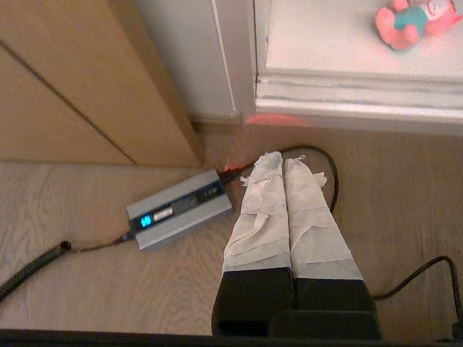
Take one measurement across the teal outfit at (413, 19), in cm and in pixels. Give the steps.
True span ~ 6.5 cm
Edge pixels: (396, 14), (425, 23)
Span in the image = sqrt((425 - 396)**2 + (23 - 14)**2) = 30 px
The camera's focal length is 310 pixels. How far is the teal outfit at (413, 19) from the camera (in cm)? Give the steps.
Depth = focal length * true span / span in the image = 310 * 6.5 / 30 = 67.2 cm
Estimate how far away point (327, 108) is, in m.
0.708
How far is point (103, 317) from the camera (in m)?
0.658
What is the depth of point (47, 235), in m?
0.718
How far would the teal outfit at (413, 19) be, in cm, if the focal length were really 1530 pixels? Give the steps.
Depth = focal length * true span / span in the image = 1530 * 6.5 / 30 = 331.5 cm
